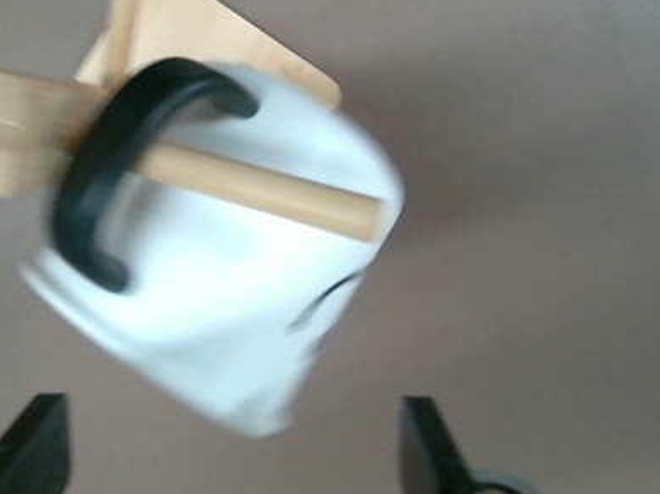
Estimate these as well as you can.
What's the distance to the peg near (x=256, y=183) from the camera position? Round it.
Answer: 6 inches
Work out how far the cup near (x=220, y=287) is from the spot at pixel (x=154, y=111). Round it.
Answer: 2 inches
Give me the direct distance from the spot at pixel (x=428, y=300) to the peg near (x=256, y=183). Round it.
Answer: 14 inches
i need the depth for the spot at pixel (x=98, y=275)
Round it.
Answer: 7 inches
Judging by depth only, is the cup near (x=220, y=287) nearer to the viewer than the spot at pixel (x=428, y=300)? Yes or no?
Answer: Yes
